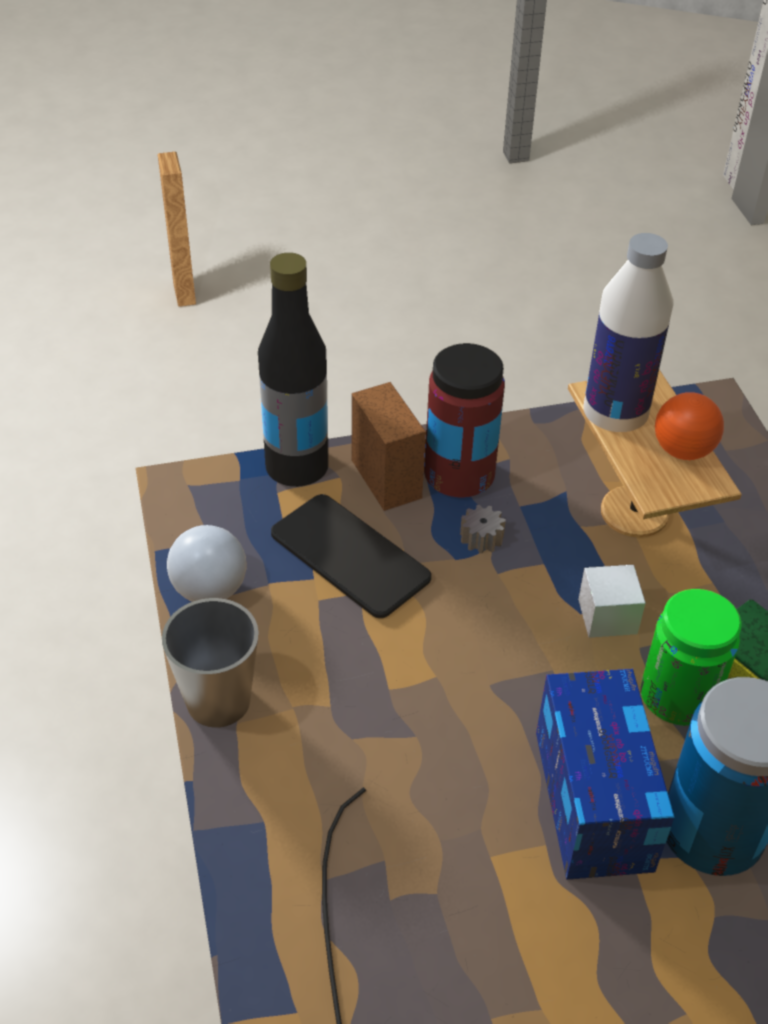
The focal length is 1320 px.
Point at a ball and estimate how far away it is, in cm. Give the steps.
Pixel: (689, 426)
Endpoints: (655, 426), (723, 426)
Size in pixels = 723 - 655 = 68 px
True size ≈ 5.5 cm
Depth = focal length * true size / size in pixels = 1320 * 5.5 / 68 = 106.8 cm
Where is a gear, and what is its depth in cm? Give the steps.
Pixel: (482, 529)
Endpoints: (480, 553), (484, 509)
Size in pixels = sqrt((484 - 480)^2 + (553 - 509)^2) = 44 px
True size ≈ 4.0 cm
Depth = focal length * true size / size in pixels = 1320 * 4.0 / 44 = 120.0 cm
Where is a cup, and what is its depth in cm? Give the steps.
Pixel: (209, 648)
Endpoints: (210, 598), (210, 726)
Size in pixels = 726 - 598 = 128 px
True size ≈ 10.2 cm
Depth = focal length * true size / size in pixels = 1320 * 10.2 / 128 = 105.2 cm
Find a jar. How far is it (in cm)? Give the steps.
Pixel: (463, 419)
Endpoints: (457, 496), (470, 343)
Size in pixels = sqrt((470 - 457)^2 + (496 - 343)^2) = 154 px
True size ≈ 14.4 cm
Depth = focal length * true size / size in pixels = 1320 * 14.4 / 154 = 123.4 cm
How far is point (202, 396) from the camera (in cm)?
266.6
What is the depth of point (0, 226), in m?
3.059
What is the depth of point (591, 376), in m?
1.127
